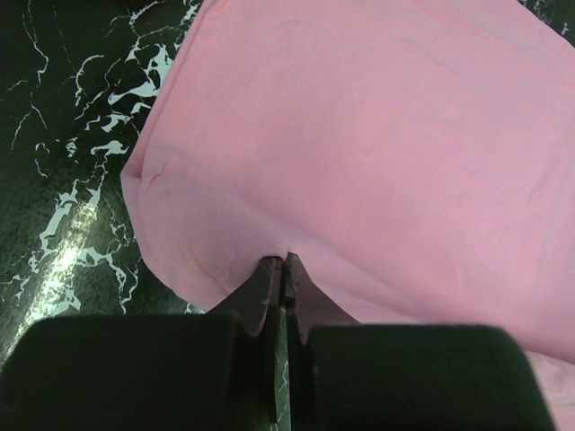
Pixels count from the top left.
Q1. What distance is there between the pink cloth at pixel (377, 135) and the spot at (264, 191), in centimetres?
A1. Roughly 12 cm in a straight line.

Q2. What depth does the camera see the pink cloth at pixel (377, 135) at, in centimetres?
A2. That's 31 cm.

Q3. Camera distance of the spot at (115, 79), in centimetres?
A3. It's roughly 24 cm from the lens.

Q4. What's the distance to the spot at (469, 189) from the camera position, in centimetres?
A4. It's roughly 35 cm from the lens.

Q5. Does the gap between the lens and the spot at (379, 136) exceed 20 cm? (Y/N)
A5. Y.

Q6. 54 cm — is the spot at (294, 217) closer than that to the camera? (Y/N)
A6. Y.

